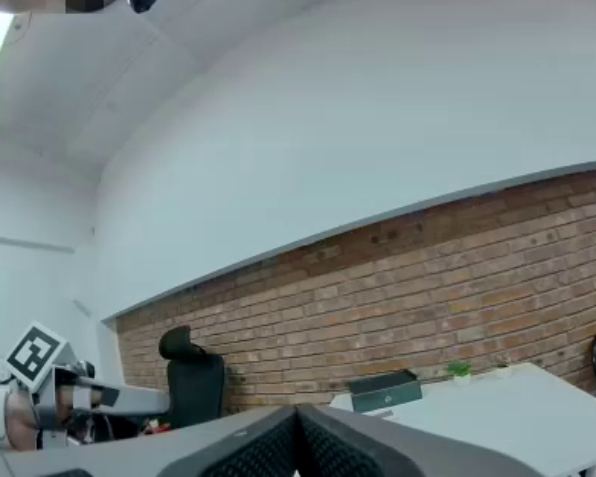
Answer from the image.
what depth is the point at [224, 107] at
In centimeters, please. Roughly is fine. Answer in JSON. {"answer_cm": 145}
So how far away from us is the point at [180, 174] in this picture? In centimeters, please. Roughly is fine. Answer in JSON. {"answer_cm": 148}
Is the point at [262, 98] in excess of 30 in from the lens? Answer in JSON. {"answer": true}
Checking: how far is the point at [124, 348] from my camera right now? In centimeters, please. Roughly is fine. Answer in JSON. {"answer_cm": 173}
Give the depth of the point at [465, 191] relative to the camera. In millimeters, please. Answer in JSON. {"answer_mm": 783}
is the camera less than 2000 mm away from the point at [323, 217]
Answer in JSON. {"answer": true}
